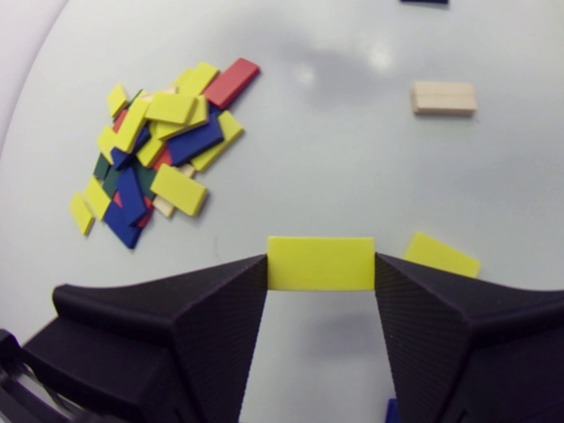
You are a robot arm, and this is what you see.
Question: Along the viewing direction, how far away is the yellow brick at column 320, row 263? Round it. Reply in plain English.
Answer: Approximately 14 cm.

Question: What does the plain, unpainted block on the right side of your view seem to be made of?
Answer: It seems to be made of wood.

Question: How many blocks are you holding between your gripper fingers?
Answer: I'm holding one block.

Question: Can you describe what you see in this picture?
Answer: My black gripper is holding a yellow block above a pale surface, with a pile of colourful blocks at the upper left and a few loose blocks elsewhere.

